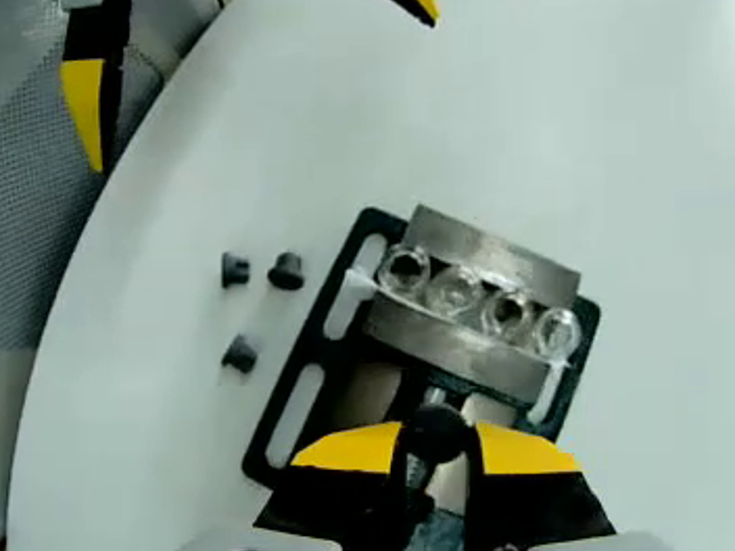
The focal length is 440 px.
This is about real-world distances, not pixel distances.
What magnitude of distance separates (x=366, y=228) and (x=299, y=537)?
17.9 cm

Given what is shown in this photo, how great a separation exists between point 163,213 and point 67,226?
0.346 feet

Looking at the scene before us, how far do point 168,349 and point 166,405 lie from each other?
0.031 m

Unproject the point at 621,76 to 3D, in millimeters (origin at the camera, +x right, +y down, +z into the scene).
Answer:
(174, -135, 247)

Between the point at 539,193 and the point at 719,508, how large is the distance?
23.7 cm

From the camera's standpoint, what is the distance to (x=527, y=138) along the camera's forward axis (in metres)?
0.240

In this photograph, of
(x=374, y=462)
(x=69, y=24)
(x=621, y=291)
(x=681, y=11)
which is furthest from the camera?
(x=681, y=11)

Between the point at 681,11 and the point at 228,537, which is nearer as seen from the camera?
the point at 228,537

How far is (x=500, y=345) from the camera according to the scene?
173 mm

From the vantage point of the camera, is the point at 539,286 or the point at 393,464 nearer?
the point at 393,464

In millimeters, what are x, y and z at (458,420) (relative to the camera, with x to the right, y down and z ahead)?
(26, 43, 124)

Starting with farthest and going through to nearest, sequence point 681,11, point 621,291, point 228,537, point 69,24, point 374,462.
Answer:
1. point 681,11
2. point 621,291
3. point 69,24
4. point 374,462
5. point 228,537

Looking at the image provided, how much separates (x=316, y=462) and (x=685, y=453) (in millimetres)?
229

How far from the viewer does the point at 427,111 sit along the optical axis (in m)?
0.247

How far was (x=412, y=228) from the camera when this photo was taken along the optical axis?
0.187 meters

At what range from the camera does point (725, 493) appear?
0.185m

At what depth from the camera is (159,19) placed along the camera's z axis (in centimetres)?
25.8

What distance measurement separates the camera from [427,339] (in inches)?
6.92

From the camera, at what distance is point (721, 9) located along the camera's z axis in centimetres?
26.1

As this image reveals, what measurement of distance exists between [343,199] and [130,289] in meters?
0.136

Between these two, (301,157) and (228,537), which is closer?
(228,537)

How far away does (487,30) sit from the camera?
0.259 metres

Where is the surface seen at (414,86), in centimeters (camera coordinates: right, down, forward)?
(2.7, -11.4, 25.1)
